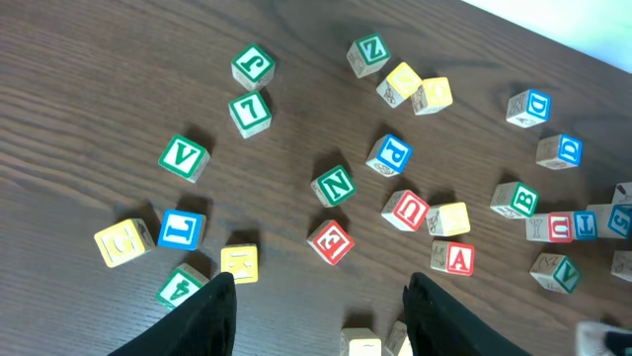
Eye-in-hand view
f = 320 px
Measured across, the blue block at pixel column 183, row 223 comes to 31 mm.
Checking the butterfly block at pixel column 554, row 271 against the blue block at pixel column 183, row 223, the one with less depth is the blue block.
